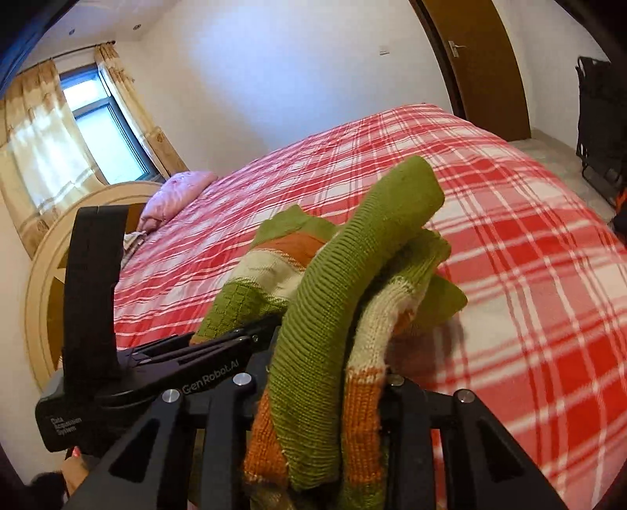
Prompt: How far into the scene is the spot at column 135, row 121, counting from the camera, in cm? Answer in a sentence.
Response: In this image, the depth of the spot at column 135, row 121 is roughly 125.2 cm.

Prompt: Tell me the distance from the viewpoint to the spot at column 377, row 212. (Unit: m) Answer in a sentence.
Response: The depth of the spot at column 377, row 212 is 0.089 m.

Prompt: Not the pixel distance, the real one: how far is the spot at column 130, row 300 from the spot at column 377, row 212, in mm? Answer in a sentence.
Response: A string stretched from the spot at column 130, row 300 to the spot at column 377, row 212 would measure 740 mm.

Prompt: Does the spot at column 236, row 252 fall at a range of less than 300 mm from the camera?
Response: No

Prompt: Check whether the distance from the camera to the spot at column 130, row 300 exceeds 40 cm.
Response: Yes

